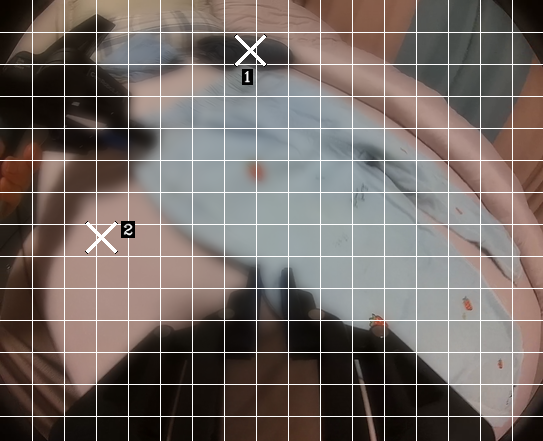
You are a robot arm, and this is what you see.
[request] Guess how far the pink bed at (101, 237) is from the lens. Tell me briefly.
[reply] Somewhere near 0.109 m.
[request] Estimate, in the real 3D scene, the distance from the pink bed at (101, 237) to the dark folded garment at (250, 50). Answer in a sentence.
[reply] My estimate is 0.442 m.
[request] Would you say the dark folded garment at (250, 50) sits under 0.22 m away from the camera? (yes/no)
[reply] no
